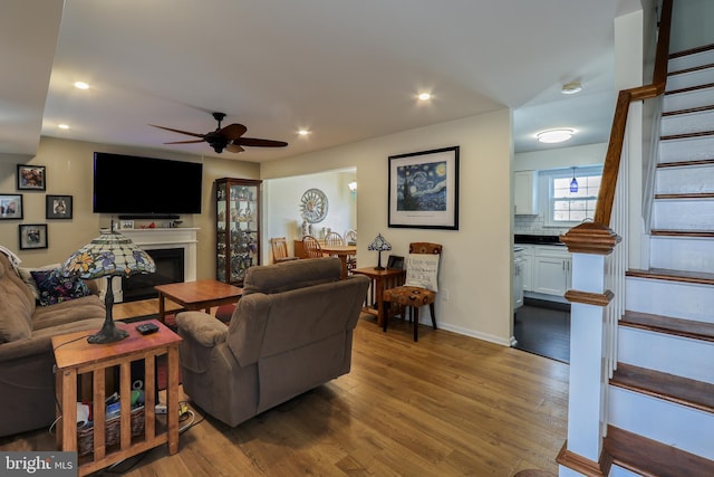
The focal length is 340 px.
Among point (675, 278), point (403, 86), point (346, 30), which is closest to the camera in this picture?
point (675, 278)

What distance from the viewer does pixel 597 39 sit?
2291 mm

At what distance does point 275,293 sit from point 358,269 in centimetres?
251

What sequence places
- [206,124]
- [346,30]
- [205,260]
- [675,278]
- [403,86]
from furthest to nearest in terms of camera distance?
1. [205,260]
2. [206,124]
3. [403,86]
4. [346,30]
5. [675,278]

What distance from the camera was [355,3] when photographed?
186 cm

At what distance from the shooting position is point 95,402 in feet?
5.64

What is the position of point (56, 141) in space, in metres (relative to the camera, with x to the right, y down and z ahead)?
(-4.36, -1.41, 4.99)

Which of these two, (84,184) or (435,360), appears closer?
(435,360)

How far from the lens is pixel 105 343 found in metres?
1.87

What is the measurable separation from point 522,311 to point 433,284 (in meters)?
1.87

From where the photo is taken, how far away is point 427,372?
3.00 meters

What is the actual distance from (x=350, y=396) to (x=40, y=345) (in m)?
1.99

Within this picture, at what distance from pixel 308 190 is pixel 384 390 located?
6.16 m

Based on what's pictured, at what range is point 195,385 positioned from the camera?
7.72ft

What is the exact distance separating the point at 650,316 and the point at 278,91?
123 inches

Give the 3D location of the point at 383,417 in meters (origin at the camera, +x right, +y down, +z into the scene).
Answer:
(0.18, 1.20, 2.32)

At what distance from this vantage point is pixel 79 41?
2.23 m

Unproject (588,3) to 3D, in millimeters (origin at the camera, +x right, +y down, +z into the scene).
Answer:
(1283, -1298, 1908)

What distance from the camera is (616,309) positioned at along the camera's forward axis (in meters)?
1.58

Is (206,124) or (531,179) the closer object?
(206,124)

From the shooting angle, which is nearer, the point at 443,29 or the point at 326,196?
the point at 443,29

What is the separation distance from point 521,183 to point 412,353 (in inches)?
162

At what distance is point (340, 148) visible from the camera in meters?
5.39
